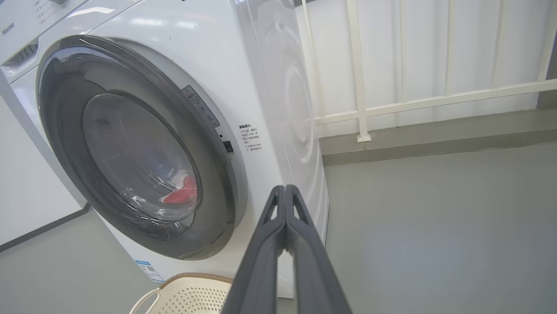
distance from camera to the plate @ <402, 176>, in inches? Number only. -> not in the image
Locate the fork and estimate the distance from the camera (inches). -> fork not visible
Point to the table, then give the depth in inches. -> table not found
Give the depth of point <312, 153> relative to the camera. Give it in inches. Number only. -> 23.2
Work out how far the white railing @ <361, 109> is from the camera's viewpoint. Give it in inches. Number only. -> 40.8
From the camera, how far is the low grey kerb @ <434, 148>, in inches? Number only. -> 37.0
